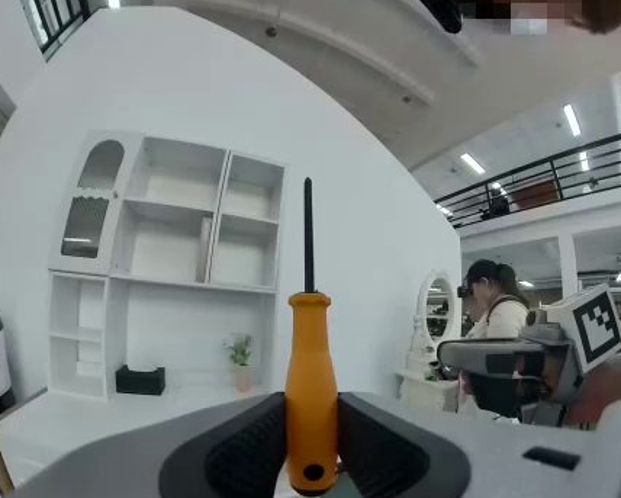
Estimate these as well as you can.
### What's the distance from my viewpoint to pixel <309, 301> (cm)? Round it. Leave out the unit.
11

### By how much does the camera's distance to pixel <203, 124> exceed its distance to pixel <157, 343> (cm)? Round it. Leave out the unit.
31

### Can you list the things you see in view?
I see an orange-handled screwdriver, white shelves, a black box, a small potted plant, a white vanity with an oval mirror, and a person in a dark cap.

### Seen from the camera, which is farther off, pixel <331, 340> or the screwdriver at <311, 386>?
pixel <331, 340>

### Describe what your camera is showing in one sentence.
A gripper holds an orange-handled screwdriver upright in front of a white desk with shelves, while a person in a dark cap stands off to the right.

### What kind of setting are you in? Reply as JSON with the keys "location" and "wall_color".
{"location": "large indoor space with an upper level", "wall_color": "white"}

